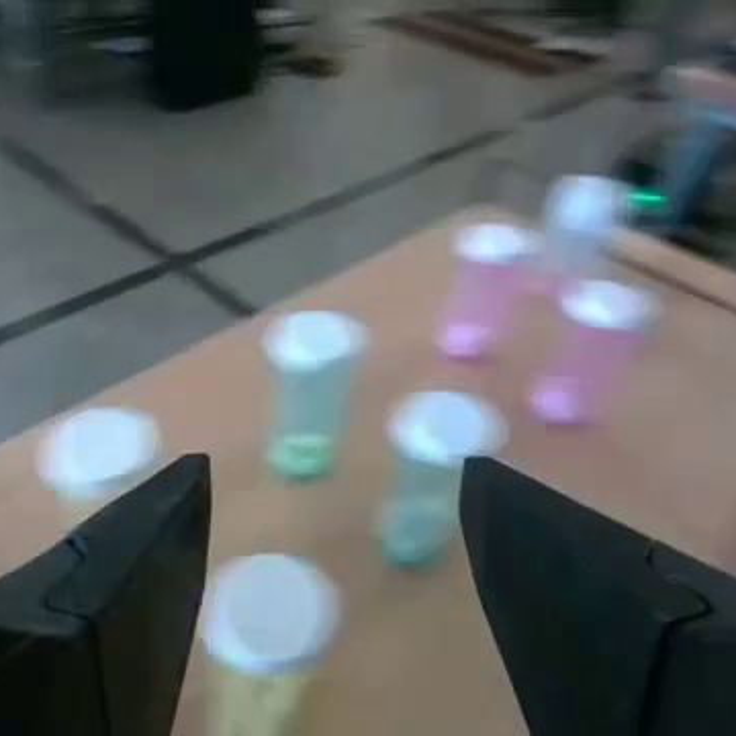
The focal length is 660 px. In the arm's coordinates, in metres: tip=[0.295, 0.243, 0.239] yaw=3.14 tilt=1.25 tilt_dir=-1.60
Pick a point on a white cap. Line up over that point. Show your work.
White cap: at (272, 604)
Going straight down, the gripper lands at: (319, 641)
Offset right in the image ≈ -0.010 m
Offset up in the image ≈ 0.008 m
Image right, in the arm's axes = (cos(yaw), sin(yaw)) = (cos(3.14), sin(3.14)) = (-1.000, 0.002)
Image up, in the arm's axes = (-sin(yaw), cos(yaw)) = (-0.002, -1.000)
Move = offset right × image right + offset up × image up = -0.010 × (-1.000, 0.002) + 0.008 × (-0.002, -1.000) = (0.010, -0.008) m
Target = tip + move = (0.295, 0.243) + (0.010, -0.008) = (0.305, 0.235) m
Distance to move = √(0.010² + (-0.008)²) = 0.013 m
Already lined up (within 0.02 m)? 0.013 < 0.02, so yes
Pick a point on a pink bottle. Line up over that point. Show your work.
Pink bottle: at (608, 309)
Going straight down, the gripper lands at: (319, 641)
Offset right in the image ≈ 0.115 m
Offset up in the image ≈ 0.137 m
Image right, in the arm's axes = (cos(yaw), sin(yaw)) = (cos(3.14), sin(3.14)) = (-1.000, 0.002)
Image up, in the arm's axes = (-sin(yaw), cos(yaw)) = (-0.002, -1.000)
Move = offset right × image right + offset up × image up = 0.115 × (-1.000, 0.002) + 0.137 × (-0.002, -1.000) = (-0.115, -0.137) m
Target = tip + move = (0.295, 0.243) + (-0.115, -0.137) = (0.180, 0.106) m
Distance to move = √((-0.115)² + (-0.137)²) = 0.179 m
Already lined up (within 0.02 m)? 0.179 ≥ 0.02, so no
